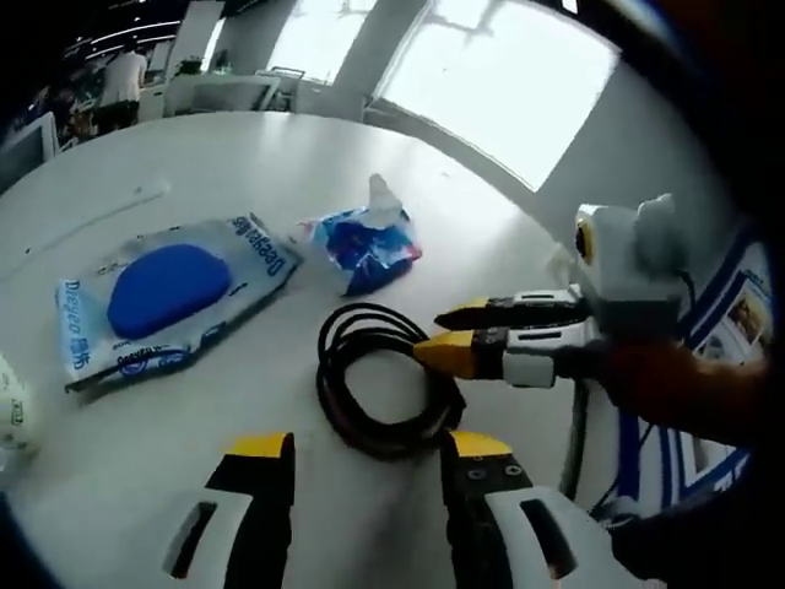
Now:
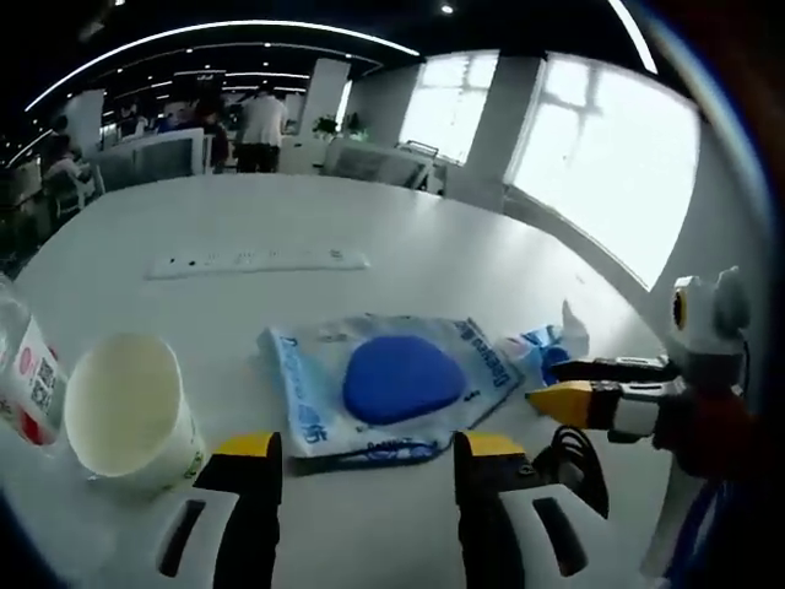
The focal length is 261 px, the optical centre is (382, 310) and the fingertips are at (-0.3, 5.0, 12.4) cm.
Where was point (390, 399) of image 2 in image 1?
[148, 311]
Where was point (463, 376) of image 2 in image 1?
[229, 271]
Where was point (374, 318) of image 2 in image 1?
[143, 238]
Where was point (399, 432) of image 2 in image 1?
[155, 342]
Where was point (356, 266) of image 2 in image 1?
[153, 196]
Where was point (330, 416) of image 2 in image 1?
[96, 341]
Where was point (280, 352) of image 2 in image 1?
[61, 297]
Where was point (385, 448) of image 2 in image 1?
[135, 360]
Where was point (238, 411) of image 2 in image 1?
[48, 365]
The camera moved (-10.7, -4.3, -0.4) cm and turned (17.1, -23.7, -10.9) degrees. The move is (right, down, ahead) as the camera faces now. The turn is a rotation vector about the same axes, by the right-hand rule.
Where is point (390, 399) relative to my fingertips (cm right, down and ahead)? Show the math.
In image 1: (148, 311)
Lens distortion: too large to triangulate
Estimated depth ≈ 18.1 cm
Right of the camera ≈ 0.6 cm
Down from the camera ≈ 6.4 cm
Offset = (right, down, depth) - fingertips = (0.6, 6.4, 18.1) - (-0.3, 5.0, 12.4) = (0.9, 1.4, 5.7) cm
Between the fingers? no
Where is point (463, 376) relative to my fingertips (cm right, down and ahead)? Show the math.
In image 1: (229, 271)
Lens distortion: too large to triangulate
Estimated depth ≈ 21.2 cm
Right of the camera ≈ 7.0 cm
Down from the camera ≈ 5.7 cm
Offset = (right, down, depth) - fingertips = (7.0, 5.7, 21.2) - (-0.3, 5.0, 12.4) = (7.3, 0.7, 8.8) cm
Between the fingers? no
